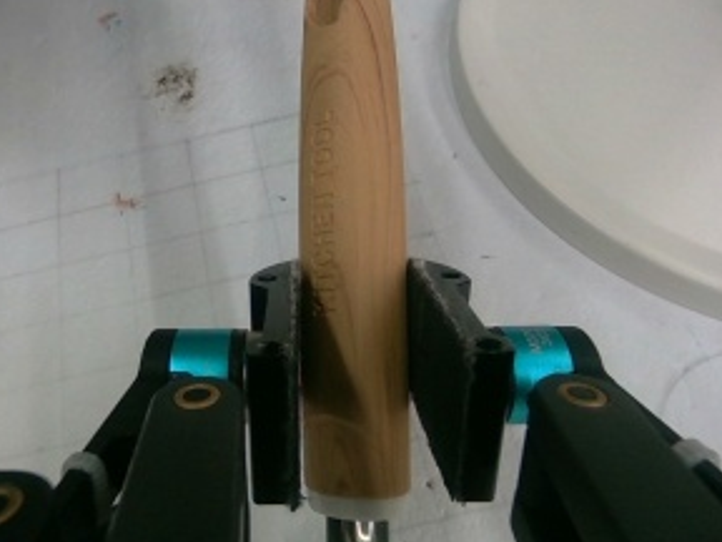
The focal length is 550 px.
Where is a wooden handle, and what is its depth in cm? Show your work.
Location: (352, 207)
Edge pixels: (302, 253), (404, 253)
Apparent size = 404 − 302 = 102 px
True size ≈ 1.7 cm
Depth = focal length × true size / apparent size = 550 × 1.7 / 102 = 9.2 cm
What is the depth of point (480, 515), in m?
0.133
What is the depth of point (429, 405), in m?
0.081
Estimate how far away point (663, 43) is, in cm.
17.9
